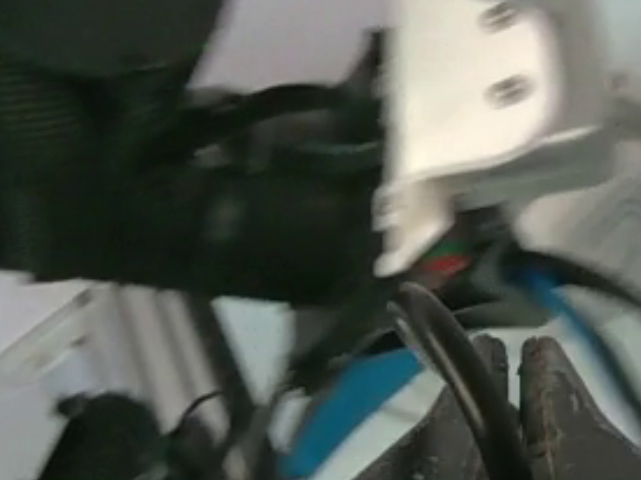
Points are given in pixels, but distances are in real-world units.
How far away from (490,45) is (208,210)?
88mm

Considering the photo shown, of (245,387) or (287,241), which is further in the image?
(245,387)

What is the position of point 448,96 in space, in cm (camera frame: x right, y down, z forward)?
(2.8, -3.1, 21.6)

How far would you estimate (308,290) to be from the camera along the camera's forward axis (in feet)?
0.933

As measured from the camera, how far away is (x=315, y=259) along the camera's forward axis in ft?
0.907

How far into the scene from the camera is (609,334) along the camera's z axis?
0.556 metres

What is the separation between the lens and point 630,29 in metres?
0.707

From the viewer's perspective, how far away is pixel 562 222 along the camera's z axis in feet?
1.658

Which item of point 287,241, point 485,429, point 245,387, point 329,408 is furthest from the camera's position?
point 245,387

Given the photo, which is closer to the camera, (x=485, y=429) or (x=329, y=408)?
(x=485, y=429)

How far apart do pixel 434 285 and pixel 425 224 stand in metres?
0.032

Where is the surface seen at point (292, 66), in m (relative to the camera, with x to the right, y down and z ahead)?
(-0.019, -0.139, 0.819)

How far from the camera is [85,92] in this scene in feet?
0.656

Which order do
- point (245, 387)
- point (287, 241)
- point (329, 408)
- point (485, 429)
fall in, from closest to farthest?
point (485, 429) < point (287, 241) < point (329, 408) < point (245, 387)

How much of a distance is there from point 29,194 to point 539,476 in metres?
0.162

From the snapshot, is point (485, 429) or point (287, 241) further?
point (287, 241)

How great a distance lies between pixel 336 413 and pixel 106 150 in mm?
162

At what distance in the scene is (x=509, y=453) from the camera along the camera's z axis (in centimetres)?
9.6

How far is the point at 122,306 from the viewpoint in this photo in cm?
83.6

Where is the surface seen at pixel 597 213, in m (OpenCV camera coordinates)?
(0.144, -0.014, 0.504)

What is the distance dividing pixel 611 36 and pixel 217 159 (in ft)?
1.723

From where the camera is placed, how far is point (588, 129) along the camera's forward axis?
20.6 centimetres

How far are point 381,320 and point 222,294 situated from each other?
0.145 ft
